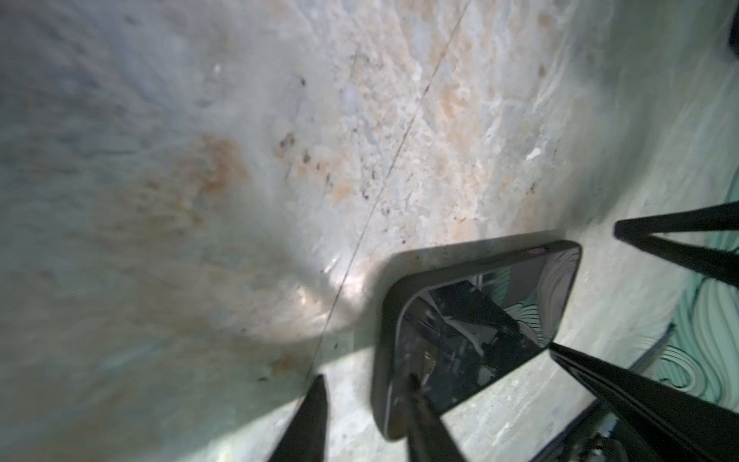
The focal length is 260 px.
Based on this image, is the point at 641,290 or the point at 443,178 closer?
the point at 443,178

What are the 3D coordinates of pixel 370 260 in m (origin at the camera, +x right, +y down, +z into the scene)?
(0.002, 0.008, 0.095)

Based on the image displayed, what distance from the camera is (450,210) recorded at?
10.9cm

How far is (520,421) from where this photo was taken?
22.9cm

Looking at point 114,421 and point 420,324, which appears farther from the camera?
point 420,324

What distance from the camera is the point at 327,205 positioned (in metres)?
0.081

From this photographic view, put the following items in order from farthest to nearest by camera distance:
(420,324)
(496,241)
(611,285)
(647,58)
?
(611,285) → (647,58) → (496,241) → (420,324)

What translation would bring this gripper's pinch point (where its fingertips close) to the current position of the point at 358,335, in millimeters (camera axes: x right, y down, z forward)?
(-1, -15, 8)

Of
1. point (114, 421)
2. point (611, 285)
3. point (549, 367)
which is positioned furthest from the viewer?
point (611, 285)

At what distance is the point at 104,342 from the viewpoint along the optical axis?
62mm

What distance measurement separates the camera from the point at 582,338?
25.0cm

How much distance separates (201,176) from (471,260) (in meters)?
0.109

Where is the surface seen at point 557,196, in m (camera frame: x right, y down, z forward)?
(0.111, -0.022, 0.149)

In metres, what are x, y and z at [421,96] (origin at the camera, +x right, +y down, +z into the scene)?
(0.019, -0.044, 0.086)

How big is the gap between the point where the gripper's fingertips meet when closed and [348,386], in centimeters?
1.6

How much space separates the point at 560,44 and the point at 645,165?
0.164 meters

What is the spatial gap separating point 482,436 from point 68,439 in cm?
22.8

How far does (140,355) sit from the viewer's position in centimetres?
6.7

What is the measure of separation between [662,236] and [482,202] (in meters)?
0.152

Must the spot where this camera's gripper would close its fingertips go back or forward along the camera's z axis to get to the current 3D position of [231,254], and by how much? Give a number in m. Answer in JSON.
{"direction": "back", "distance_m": 0.023}

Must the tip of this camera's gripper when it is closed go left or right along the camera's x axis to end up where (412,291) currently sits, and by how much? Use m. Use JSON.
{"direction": "right", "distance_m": 0.018}

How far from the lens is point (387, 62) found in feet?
0.253

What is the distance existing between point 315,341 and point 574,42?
16.5cm

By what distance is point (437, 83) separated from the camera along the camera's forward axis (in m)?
0.088

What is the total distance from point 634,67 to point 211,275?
0.237m

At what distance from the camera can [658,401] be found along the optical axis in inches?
4.31

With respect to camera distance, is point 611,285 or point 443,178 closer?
point 443,178
